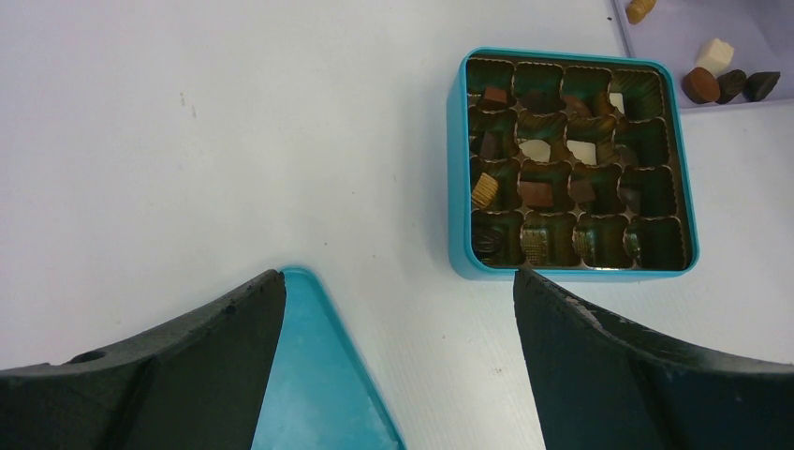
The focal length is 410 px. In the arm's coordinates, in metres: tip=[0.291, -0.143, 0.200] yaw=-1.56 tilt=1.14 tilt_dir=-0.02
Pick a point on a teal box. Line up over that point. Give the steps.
Teal box: pixel (456, 159)
Where the gripper would land: (384, 306)
Offset right in the image ~ 0.057 m
Offset up in the image ~ 0.115 m
Image right, in the arm's axes = (cos(yaw), sin(yaw)) = (cos(-1.56), sin(-1.56)) = (0.011, -1.000)
Image up, in the arm's axes = (-sin(yaw), cos(yaw)) = (1.000, 0.011)
Move = offset right * image right + offset up * image up = 0.057 * (0.011, -1.000) + 0.115 * (1.000, 0.011) = (0.116, -0.056) m
Goal = tip + move = (0.291, -0.143) + (0.116, -0.056) = (0.407, -0.199) m
Distance to move = sqrt(0.116**2 + (-0.056)**2) = 0.129 m
Lined up to begin with (within 0.02 m)? 0.129 >= 0.02, so no
